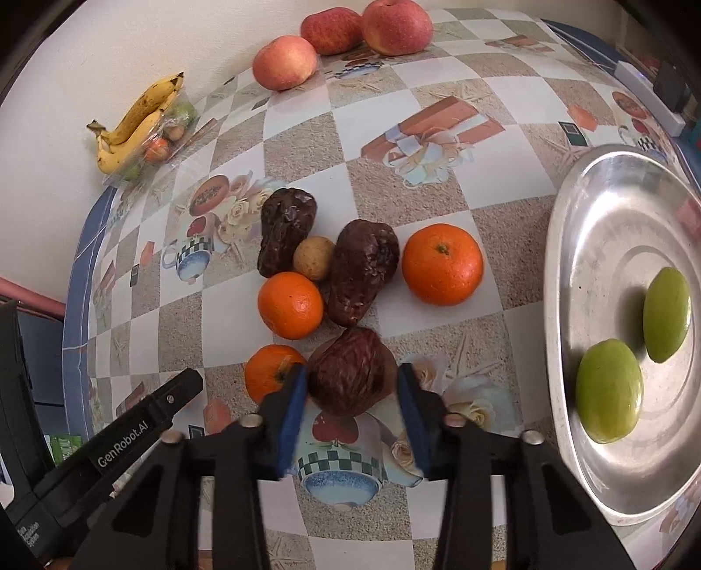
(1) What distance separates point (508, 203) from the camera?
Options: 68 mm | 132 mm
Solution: 132 mm
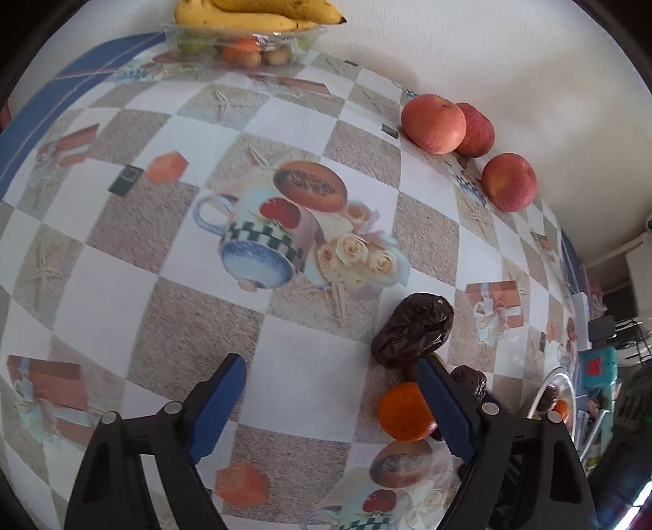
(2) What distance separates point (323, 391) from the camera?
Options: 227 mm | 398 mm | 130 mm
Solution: 130 mm
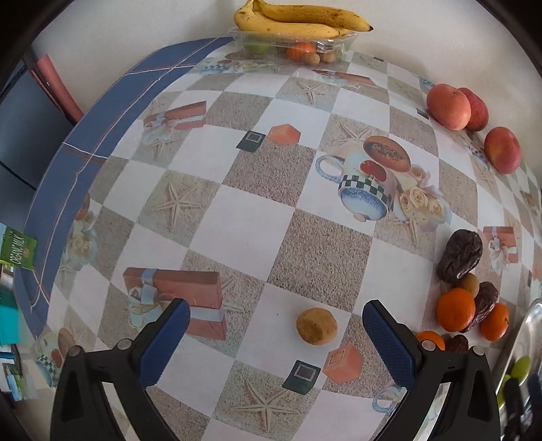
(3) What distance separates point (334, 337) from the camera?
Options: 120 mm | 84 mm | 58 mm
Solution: 120 mm
